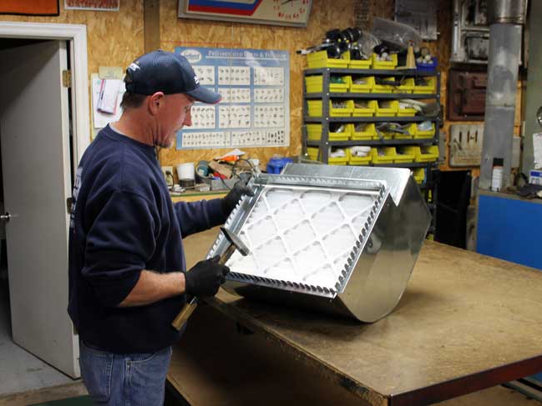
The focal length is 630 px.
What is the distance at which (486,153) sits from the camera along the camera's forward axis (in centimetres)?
376

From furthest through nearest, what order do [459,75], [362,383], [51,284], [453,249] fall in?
1. [459,75]
2. [51,284]
3. [453,249]
4. [362,383]

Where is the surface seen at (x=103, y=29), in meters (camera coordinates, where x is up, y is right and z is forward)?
(0.95, -0.92, 3.47)

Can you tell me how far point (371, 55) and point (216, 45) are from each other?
102cm

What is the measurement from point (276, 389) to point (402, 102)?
253 centimetres

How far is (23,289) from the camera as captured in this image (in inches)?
153

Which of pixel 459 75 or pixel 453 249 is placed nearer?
pixel 453 249

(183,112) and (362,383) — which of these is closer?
(362,383)

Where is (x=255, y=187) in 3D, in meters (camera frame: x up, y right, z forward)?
(0.05, -0.05, 2.00)

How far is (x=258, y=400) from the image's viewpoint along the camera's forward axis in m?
2.26

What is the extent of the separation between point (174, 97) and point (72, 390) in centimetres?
237

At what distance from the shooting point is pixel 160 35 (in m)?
3.66

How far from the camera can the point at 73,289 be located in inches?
65.5

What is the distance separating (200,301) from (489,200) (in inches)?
90.3

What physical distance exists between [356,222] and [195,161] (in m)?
2.30

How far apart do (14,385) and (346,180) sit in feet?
8.47

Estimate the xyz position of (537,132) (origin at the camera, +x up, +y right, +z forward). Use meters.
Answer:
(0.47, 1.75, 4.14)

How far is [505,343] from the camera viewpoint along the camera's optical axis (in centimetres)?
151

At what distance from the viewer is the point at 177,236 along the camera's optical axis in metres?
1.69

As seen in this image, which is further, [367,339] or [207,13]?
[207,13]

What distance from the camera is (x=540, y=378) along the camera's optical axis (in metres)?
3.15

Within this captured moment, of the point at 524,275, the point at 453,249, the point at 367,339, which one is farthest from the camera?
the point at 453,249

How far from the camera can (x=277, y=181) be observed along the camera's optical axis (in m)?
1.97
